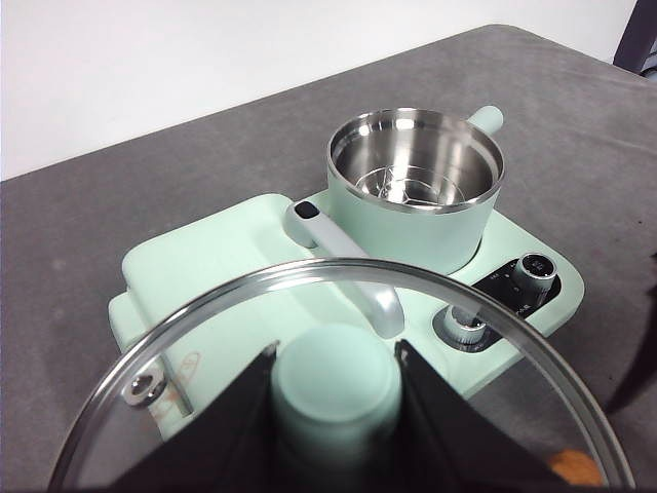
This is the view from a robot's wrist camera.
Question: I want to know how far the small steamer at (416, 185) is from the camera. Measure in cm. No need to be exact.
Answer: 49 cm.

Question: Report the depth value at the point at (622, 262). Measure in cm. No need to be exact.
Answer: It's roughly 52 cm from the lens.

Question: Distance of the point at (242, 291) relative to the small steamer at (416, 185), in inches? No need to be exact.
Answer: roughly 13 in

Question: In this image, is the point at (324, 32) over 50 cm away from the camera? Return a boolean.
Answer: True

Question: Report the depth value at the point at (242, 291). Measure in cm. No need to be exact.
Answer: Roughly 18 cm.

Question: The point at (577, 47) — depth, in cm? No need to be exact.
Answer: The point at (577, 47) sits about 127 cm away.

